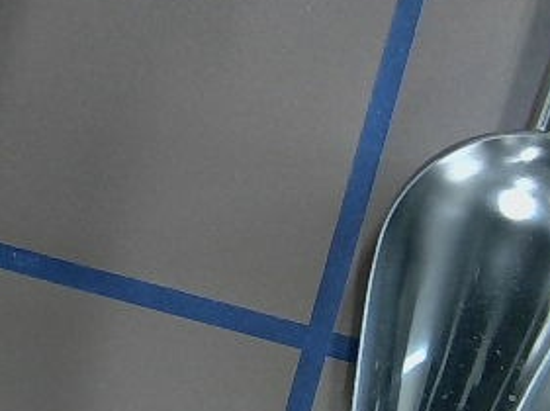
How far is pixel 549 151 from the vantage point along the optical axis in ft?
1.087

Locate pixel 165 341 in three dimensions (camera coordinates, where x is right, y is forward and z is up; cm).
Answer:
(-4.4, 35.9, -5.5)

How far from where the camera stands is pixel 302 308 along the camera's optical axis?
0.366 meters

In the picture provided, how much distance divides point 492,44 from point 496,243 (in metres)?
0.088

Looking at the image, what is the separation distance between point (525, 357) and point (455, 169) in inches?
2.90

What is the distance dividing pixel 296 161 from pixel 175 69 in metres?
0.061

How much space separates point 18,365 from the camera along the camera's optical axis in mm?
351

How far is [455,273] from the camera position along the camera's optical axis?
34.1cm

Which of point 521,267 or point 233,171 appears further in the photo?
point 233,171

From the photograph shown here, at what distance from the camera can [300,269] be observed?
0.367 metres

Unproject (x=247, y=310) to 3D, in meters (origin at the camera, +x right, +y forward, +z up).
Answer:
(-0.011, 0.363, -0.042)

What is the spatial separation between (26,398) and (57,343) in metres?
0.025

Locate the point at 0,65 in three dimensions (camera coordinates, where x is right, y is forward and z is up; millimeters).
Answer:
(-109, 354, 57)

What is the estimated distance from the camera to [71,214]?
1.167 ft

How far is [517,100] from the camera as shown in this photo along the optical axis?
0.380m

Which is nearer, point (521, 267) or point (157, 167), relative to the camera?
point (521, 267)

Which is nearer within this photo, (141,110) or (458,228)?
(458,228)

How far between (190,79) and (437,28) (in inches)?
3.95

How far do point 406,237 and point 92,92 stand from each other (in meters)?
0.134

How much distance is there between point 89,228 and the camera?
35.6 centimetres

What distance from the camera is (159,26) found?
36.3 centimetres
